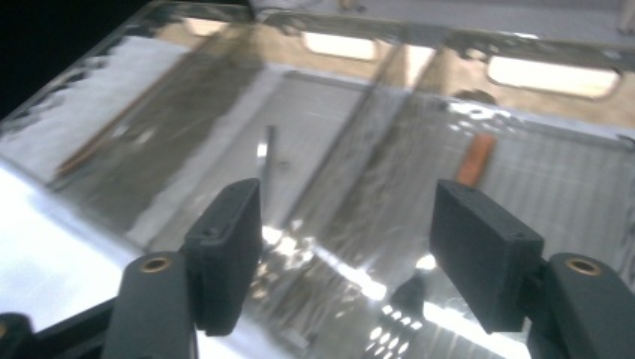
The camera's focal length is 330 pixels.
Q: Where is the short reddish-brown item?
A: In a clear-walled compartment on the right
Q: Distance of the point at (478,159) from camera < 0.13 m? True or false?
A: False.
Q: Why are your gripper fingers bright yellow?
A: They aren't bright yellow; my gripper fingers are dark grey or black.
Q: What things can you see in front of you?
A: I can see my dark gripper fingers, clear-walled compartments with a few slim items inside, and a white surface in front of them.
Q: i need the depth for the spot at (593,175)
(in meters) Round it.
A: Approximately 0.24 m.
